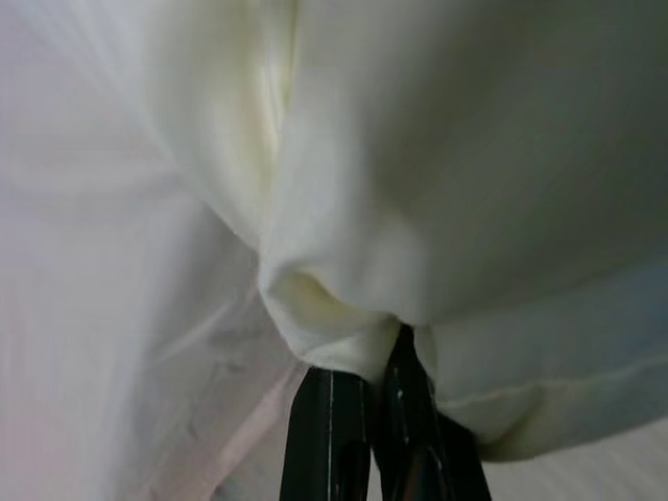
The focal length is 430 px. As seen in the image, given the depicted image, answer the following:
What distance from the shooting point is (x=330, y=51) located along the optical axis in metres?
0.069

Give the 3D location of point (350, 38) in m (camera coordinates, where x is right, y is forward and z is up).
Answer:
(0.002, 0.068, 0.034)

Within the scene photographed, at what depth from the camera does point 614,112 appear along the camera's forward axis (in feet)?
0.206

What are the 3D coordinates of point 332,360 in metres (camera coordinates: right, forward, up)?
(-0.001, 0.072, -0.019)

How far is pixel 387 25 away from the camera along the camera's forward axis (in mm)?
65

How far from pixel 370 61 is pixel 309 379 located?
5.1 centimetres

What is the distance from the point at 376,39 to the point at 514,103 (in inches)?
0.93

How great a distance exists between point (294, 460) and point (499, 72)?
6.6 cm

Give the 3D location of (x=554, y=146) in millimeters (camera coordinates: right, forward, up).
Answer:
(34, 65, 16)

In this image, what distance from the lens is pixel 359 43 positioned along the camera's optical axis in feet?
0.220

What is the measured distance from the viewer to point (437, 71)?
2.52 inches

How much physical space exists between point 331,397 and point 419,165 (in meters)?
0.040

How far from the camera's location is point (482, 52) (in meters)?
0.065

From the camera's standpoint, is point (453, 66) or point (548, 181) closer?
point (453, 66)

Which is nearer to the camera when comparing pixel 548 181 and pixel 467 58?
pixel 467 58

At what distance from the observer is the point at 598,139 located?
0.209 ft

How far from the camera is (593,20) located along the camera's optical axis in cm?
6.2

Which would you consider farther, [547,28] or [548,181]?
[548,181]

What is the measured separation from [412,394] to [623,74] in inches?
2.27

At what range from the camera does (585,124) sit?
0.210 ft
